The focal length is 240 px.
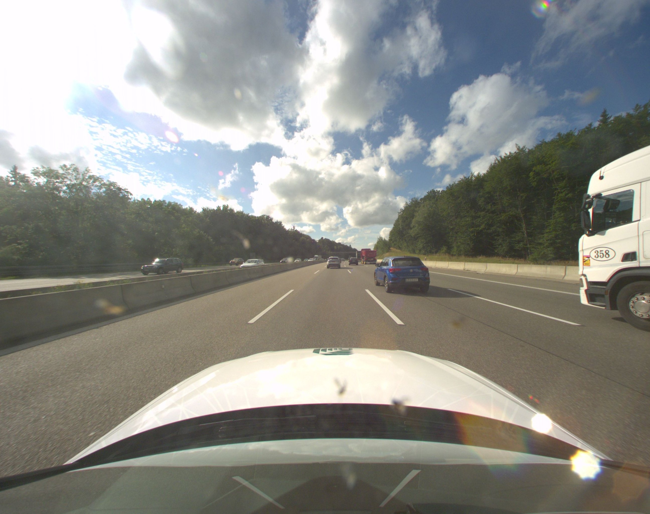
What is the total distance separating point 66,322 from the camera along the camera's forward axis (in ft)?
18.6

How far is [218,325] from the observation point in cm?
565

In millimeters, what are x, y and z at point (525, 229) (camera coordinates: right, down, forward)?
(37957, -4993, 47045)

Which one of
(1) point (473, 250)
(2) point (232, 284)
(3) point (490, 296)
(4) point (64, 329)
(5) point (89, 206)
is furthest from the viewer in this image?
(1) point (473, 250)

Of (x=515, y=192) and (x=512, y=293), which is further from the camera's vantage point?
(x=515, y=192)

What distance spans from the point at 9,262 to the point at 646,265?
4382cm

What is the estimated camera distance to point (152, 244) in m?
44.7

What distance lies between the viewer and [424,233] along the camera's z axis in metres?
75.5

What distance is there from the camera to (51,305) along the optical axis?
5535 millimetres

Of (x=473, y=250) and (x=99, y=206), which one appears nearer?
(x=99, y=206)

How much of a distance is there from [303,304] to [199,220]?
81.3 metres

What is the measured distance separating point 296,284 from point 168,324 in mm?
8522

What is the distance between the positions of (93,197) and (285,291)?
4077cm

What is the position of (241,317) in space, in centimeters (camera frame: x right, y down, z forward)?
(-233, 161, 643)

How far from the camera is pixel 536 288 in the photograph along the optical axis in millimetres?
10766

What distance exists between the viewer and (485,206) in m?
54.6

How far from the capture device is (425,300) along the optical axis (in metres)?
8.38

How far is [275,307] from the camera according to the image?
763cm

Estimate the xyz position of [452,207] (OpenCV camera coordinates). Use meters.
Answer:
(33.18, -12.91, 65.93)

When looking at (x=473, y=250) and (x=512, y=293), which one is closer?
(x=512, y=293)

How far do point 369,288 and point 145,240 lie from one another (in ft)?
159

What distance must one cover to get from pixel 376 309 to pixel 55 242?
162 feet

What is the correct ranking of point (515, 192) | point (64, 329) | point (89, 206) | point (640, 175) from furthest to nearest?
point (515, 192) > point (89, 206) > point (64, 329) > point (640, 175)
